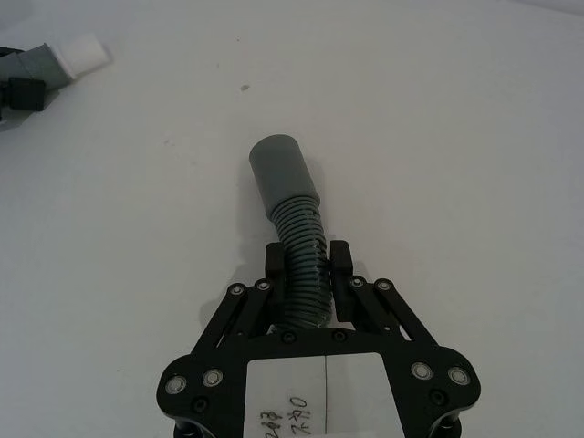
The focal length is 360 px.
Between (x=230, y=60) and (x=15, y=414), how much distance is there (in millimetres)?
216

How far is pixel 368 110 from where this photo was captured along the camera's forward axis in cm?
21.3

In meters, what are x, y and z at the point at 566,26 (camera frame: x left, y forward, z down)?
(-0.186, 0.243, -0.132)

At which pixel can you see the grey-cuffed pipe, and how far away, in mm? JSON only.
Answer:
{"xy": [284, 174], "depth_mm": 176}

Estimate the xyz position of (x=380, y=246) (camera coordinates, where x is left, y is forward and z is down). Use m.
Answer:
(-0.043, 0.179, 0.014)

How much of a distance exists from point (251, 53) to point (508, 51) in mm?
169

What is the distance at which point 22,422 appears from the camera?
0.153 metres

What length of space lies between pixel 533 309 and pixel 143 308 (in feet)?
0.598

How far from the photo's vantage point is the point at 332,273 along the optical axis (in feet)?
0.527

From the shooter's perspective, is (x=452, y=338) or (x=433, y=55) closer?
(x=452, y=338)

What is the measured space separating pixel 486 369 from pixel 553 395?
2.7cm

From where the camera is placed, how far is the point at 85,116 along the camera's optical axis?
0.698 ft

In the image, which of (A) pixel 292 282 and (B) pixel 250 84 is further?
(B) pixel 250 84

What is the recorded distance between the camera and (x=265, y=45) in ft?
0.768

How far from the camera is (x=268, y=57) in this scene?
0.229 meters

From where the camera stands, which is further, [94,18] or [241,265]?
[94,18]

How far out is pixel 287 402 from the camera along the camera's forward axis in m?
0.098

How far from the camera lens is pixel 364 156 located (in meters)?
0.200
